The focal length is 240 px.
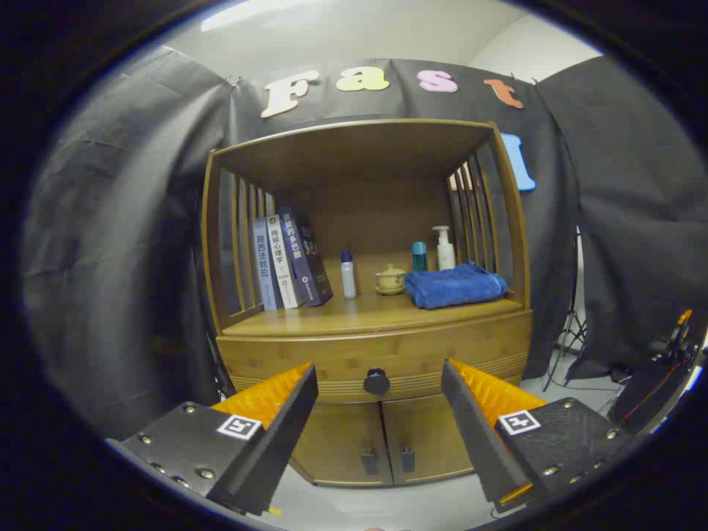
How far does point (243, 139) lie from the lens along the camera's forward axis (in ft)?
2.650

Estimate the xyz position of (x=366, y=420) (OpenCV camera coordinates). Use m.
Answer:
(0.013, 0.308, 0.339)

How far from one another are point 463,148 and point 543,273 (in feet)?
2.230

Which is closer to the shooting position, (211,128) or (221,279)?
(221,279)

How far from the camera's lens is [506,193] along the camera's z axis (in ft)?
1.155

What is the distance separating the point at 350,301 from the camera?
57.6 centimetres

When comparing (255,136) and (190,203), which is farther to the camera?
(255,136)

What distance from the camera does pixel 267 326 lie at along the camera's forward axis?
405 millimetres

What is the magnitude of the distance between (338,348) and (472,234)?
452 millimetres

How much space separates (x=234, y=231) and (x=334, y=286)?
349 mm

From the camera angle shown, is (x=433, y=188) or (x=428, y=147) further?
(x=433, y=188)

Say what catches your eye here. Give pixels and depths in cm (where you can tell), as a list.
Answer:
- wooden cabinet (376,354): 33.8 cm
- black cloth wall (116,243)
- pale floor (420,506)
- drawer (321,360): 34.3 cm

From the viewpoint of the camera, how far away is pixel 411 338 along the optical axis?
0.334 metres

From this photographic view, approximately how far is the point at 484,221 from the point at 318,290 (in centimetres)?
42.2

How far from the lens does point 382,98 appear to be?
765mm

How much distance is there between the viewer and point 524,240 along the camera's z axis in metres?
0.330

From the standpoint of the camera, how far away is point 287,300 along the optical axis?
1.828 feet

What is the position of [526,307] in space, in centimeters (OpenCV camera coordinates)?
(29.5, 8.0, 33.2)
